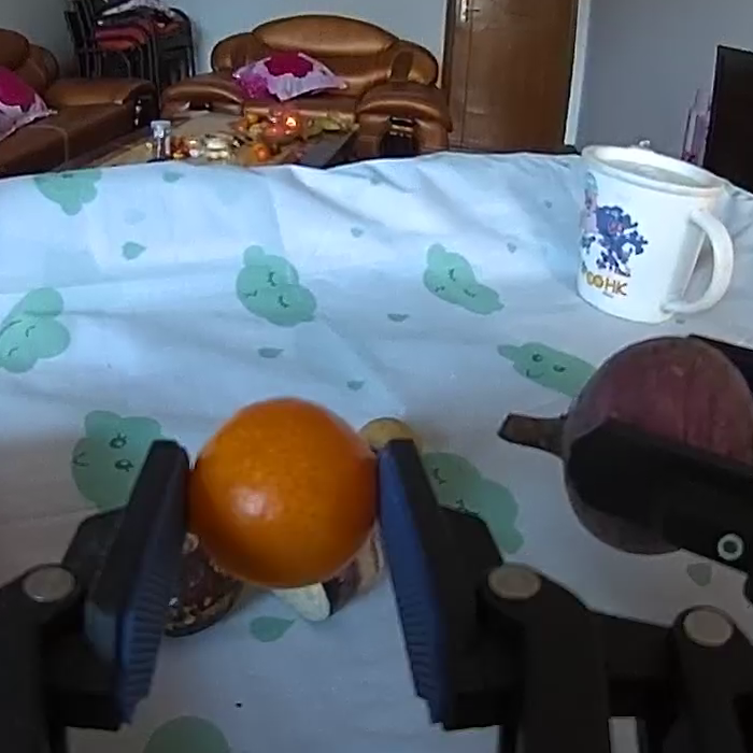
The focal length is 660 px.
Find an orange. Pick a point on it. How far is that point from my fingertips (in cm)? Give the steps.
Where the fingertips would meet: at (281, 463), depth ≈ 13.1 cm
Orange: at (286, 486), depth ≈ 10.7 cm
Forward = object depth − fingertip depth = 10.7 − 13.1 = -2.4 cm
Right of the fingertips ≈ 0.1 cm
Down from the fingertips ≈ -0.2 cm
Distance = √(forward² + right² + down²) = √((-2.4)² + 0.1² + (-0.2)²) = 2.4 cm
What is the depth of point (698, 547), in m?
0.09
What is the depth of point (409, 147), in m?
3.22
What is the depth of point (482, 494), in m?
0.24
